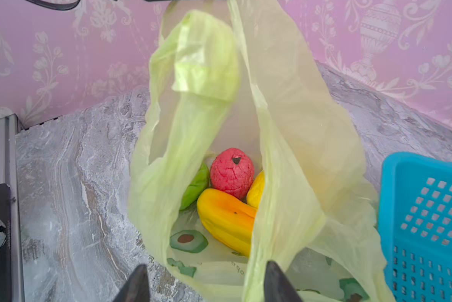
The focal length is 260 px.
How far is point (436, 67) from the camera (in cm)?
48.9
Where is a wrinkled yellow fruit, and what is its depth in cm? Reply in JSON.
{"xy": [226, 215], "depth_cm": 32.0}
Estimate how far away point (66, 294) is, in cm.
30.8
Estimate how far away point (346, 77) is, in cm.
62.5
